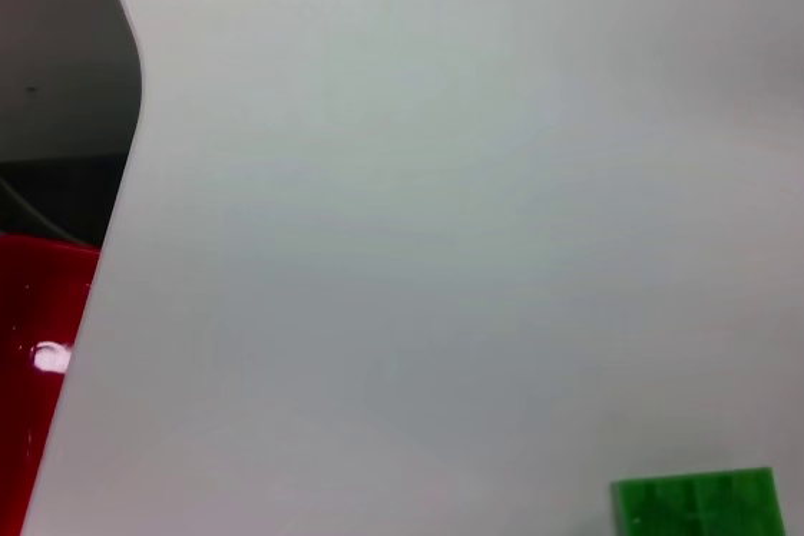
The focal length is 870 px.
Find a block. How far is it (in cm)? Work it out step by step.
Pixel: (697, 505)
Edges: (612, 501), (777, 501)
Apparent size = 777 - 612 = 165 px
Physical size ≈ 3.6 cm
Distance = focal length * physical size / apparent size = 870 * 3.6 / 165 = 19.0 cm
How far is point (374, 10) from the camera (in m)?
0.235
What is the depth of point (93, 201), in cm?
94.6
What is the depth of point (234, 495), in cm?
19.6
